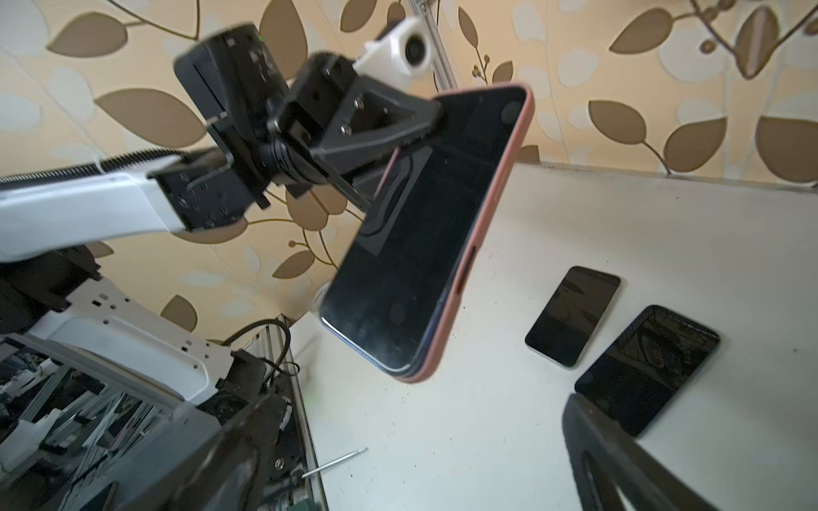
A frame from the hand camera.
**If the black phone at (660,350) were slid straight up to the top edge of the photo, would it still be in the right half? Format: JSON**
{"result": "yes"}

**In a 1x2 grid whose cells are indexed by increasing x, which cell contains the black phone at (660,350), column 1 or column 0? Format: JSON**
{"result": "column 1"}

